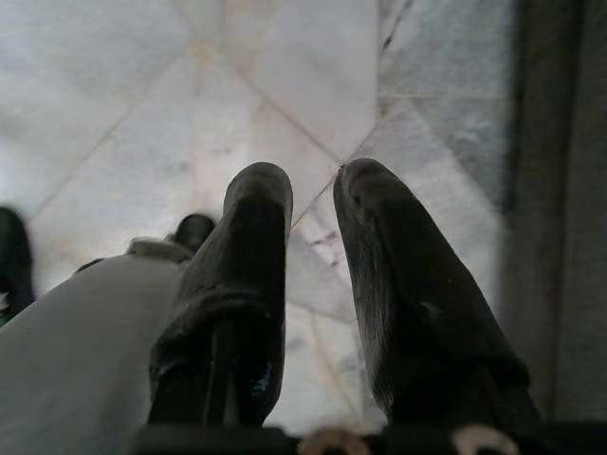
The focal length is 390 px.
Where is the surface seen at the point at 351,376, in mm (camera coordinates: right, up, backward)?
(88, -285, -690)

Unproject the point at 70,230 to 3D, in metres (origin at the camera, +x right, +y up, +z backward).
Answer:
(-0.373, -0.017, -0.606)

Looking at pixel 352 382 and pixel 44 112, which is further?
pixel 352 382

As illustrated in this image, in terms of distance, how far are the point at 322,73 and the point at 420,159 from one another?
0.221 metres

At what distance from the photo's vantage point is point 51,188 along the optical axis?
59.8 cm

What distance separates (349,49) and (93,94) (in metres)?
0.417

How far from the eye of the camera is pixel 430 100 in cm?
65.0

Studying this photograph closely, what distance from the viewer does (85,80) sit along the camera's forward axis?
590mm

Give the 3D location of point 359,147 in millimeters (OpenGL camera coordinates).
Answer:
(96, 124, -642)

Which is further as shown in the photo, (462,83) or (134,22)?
(462,83)

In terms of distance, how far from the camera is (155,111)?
1.977 feet

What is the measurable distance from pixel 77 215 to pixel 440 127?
620 mm

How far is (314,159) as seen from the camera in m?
0.636

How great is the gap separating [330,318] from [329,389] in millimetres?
137

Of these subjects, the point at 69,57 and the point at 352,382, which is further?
the point at 352,382

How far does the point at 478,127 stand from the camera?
66.3cm

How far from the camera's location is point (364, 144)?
642mm

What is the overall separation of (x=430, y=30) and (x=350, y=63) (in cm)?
15.2

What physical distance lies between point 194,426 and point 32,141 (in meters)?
0.684

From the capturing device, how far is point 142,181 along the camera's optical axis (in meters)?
0.609

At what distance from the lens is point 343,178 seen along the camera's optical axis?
0.299 feet
